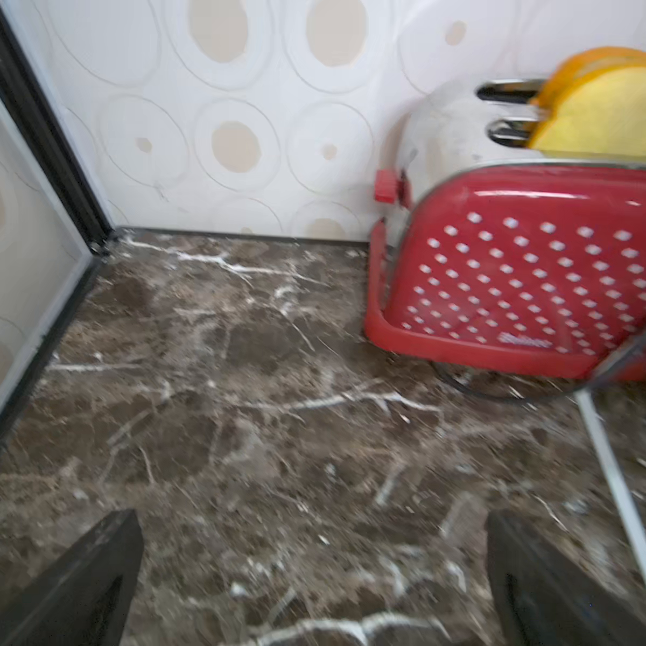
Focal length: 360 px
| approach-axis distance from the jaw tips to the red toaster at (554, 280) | 19.1 cm |
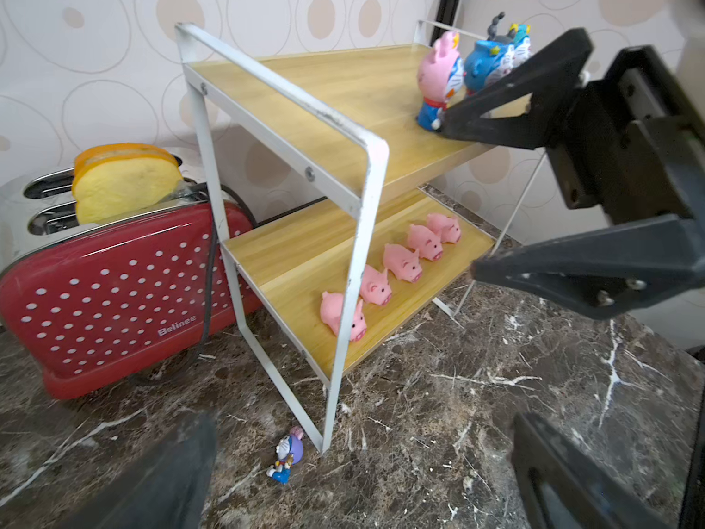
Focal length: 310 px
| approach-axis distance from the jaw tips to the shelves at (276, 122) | 13.6 cm |
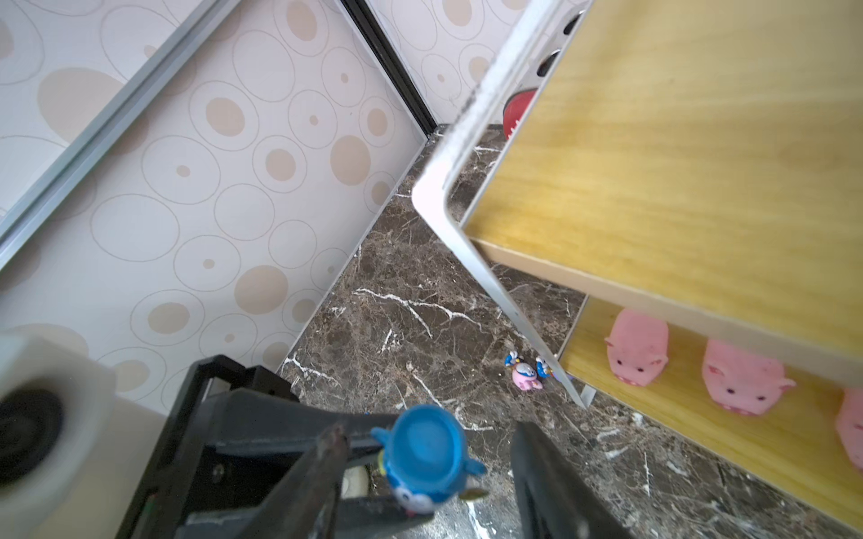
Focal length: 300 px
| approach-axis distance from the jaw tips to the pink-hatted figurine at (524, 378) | 20.8 cm |
